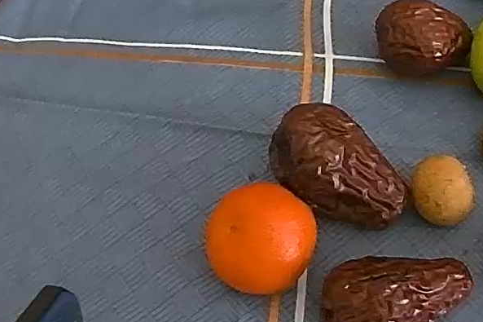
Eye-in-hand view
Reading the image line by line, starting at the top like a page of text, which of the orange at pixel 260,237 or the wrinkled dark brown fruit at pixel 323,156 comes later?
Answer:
the orange
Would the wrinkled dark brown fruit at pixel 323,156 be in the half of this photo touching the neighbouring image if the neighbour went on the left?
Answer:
no
